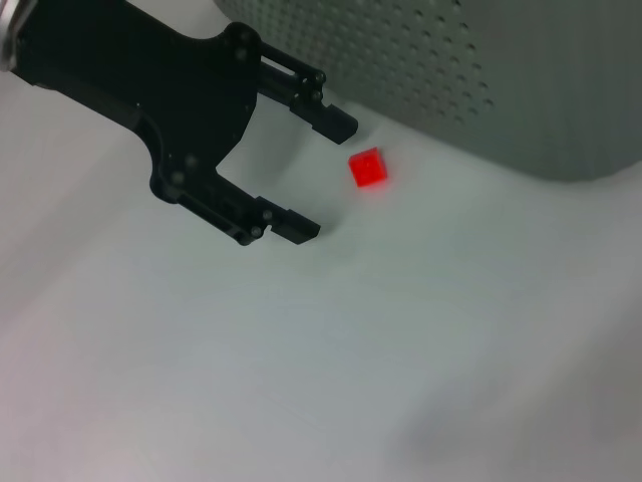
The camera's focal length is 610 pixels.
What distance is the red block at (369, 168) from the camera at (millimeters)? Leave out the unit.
316
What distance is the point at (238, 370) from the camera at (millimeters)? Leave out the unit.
309
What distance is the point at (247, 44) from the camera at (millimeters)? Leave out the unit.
253
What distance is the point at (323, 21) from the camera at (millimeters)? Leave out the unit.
278
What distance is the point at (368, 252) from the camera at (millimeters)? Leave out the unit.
305
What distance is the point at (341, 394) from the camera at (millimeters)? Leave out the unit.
278
